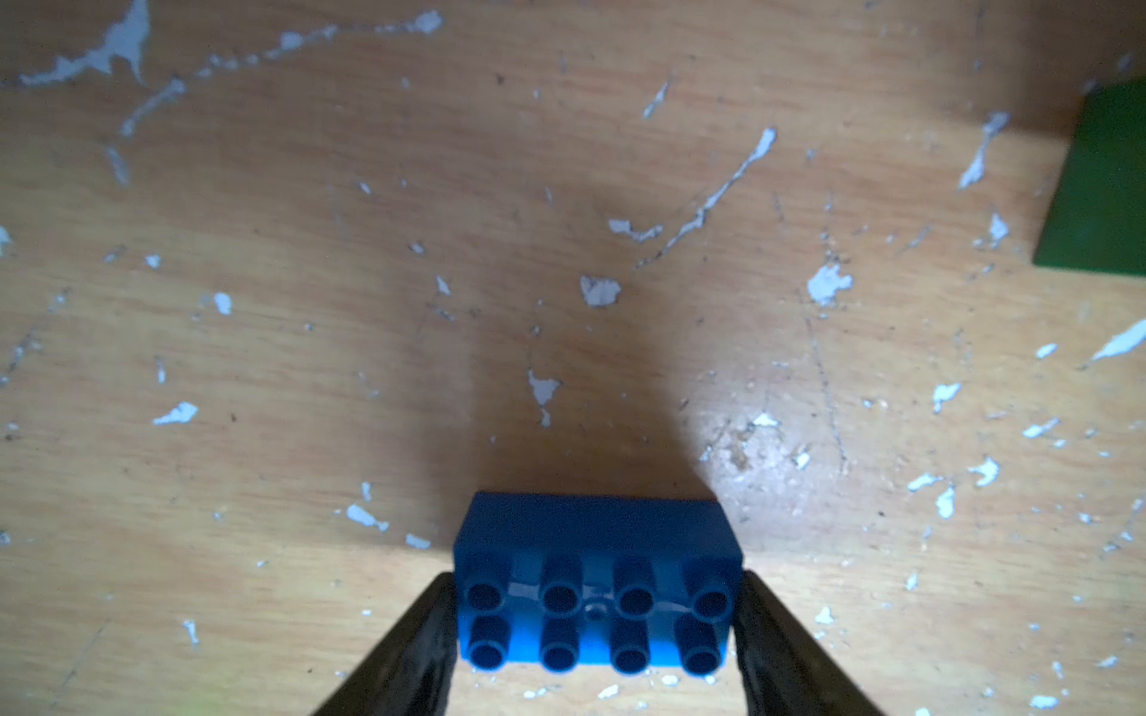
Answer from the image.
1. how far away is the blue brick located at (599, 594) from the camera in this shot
Approximately 8.9 cm
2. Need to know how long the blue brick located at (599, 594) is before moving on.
Approximately 6.2 cm
